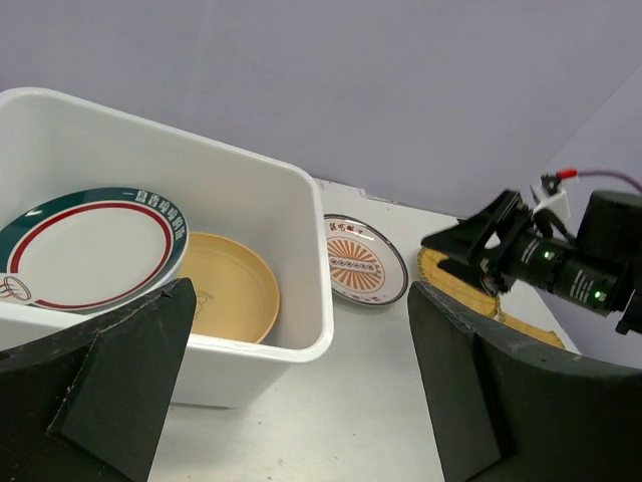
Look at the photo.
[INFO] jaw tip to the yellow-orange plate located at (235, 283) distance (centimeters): 34.7
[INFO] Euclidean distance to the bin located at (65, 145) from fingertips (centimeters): 43.0
